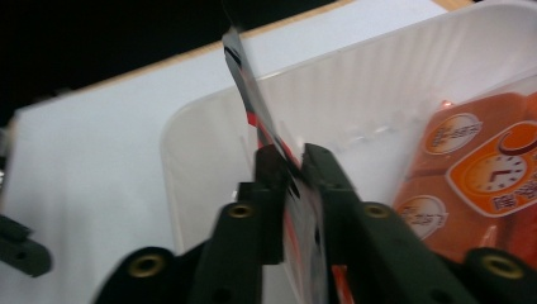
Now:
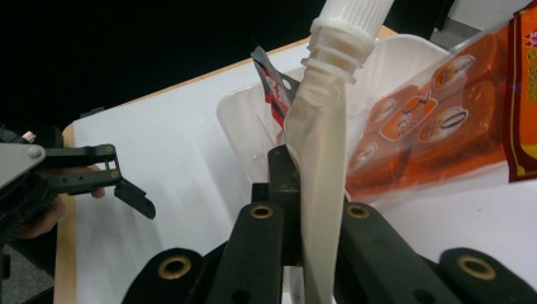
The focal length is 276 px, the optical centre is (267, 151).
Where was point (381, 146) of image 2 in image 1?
[456, 215]
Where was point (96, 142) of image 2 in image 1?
[43, 143]
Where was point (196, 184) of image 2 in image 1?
[157, 222]
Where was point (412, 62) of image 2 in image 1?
[513, 50]
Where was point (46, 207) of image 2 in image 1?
out of view
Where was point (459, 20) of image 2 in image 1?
out of view
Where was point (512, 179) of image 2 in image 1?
out of view
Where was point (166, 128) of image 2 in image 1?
[131, 129]
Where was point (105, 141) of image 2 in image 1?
[54, 142]
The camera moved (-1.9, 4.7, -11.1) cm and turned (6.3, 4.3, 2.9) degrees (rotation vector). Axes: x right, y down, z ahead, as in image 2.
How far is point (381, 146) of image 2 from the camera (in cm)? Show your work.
Match in image 1: (456, 215)
Lens distortion: small
Corrected for the turn = (456, 215) rotated by (-6.3, -4.3, -2.9) degrees = (436, 235)
Shift in y = 235 - 146 = 89 px
Pixels from centre = 235 - 151 = 84 px
Depth = (focal length * move down - pixels from centre * move ahead) / shift = (276 * 4.7 - 84 * (-11.1)) / 89 = (1297.2 - (-932.4)) / 89 = 2229.6 / 89 = 25.1 cm
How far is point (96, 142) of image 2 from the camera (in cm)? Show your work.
Match in image 1: (43, 143)
Lens distortion: small
Corrected for the turn = (43, 143) rotated by (-6.3, -4.3, -2.9) degrees = (6, 187)
Shift in x = 6 - 96 = -90 px
Pixels from centre = 6 - 267 = -261 px
Depth = (focal length * move right - pixels from centre * move ahead) / shift = (276 * (-1.9) - (-261) * (-11.1)) / (-90) = (-524.4 - 2897.1) / (-90) = -3421.5 / (-90) = 38.0 cm
